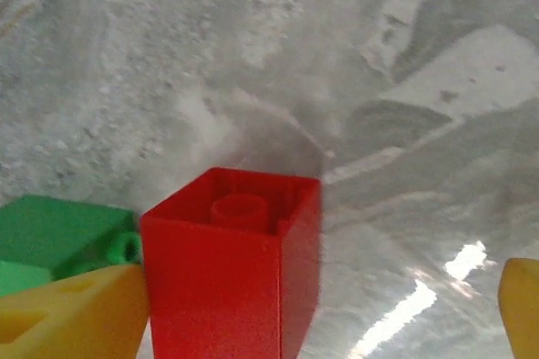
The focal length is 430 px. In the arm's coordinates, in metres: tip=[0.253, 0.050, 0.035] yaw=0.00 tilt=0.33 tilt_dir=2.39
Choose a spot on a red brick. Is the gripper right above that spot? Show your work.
Red brick: at (236, 280)
Going straight down, the gripper lands at: (344, 233)
Offset right in the picture ≈ -0.016 m
Offset up in the picture ≈ 0.004 m
Picture right, in the arm's axes = (cos(yaw), sin(yaw)) = (cos(0.00), sin(0.00)) = (1.000, 0.000)
Picture up, in the arm's axes = (-sin(yaw), cos(yaw)) = (0.000, 1.000)
Move = offset right * picture right + offset up * picture up = -0.016 * (1.000, 0.000) + 0.004 * (0.000, 1.000) = (-0.016, 0.004) m
Target = tip + move = (0.253, 0.050) + (-0.016, 0.004) = (0.237, 0.054) m
Length of the move = sqrt((-0.016)^2 + 0.004^2) = 0.016 m
Lined up (within 0.02 m)? 0.016 < 0.02, so yes
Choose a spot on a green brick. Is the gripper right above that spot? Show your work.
Green brick: at (33, 242)
Going straight down, the gripper lands at: (344, 233)
Offset right in the picture ≈ -0.075 m
Offset up in the picture ≈ 0.004 m
Picture right, in the arm's axes = (cos(yaw), sin(yaw)) = (cos(0.00), sin(0.00)) = (1.000, 0.000)
Picture up, in the arm's axes = (-sin(yaw), cos(yaw)) = (0.000, 1.000)
Move = offset right * picture right + offset up * picture up = -0.075 * (1.000, 0.000) + 0.004 * (0.000, 1.000) = (-0.075, 0.004) m
Target = tip + move = (0.253, 0.050) + (-0.075, 0.004) = (0.178, 0.054) m
Length of the move = sqrt((-0.075)^2 + 0.004^2) = 0.075 m
Lined up (within 0.02 m)? 0.075 >= 0.02, so no
